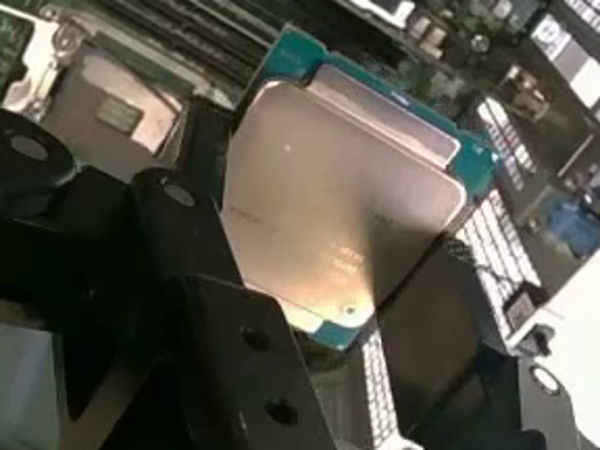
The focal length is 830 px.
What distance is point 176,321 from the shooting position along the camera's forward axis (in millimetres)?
90

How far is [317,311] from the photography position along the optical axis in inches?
6.19

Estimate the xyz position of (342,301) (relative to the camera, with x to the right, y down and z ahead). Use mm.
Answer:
(8, 14, 157)

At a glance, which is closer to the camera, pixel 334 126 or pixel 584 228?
pixel 334 126

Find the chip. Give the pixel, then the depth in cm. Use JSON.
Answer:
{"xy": [336, 201], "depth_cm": 14.7}

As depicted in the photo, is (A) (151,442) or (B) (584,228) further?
(B) (584,228)

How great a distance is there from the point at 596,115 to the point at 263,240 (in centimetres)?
19.5

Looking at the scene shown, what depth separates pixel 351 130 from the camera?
0.142 metres

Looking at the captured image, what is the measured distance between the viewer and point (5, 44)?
0.384 m

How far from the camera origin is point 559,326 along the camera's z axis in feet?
0.936

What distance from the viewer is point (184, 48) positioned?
0.384 metres

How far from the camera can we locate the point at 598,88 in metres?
0.309

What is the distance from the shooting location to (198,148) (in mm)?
134

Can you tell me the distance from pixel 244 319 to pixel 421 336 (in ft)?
0.197

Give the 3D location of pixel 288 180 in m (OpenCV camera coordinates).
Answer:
(-0.002, -0.008, 0.145)

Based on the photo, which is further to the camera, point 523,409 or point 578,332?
point 578,332

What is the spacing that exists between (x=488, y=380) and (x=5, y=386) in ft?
0.953

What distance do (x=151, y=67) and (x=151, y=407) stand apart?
1.052ft
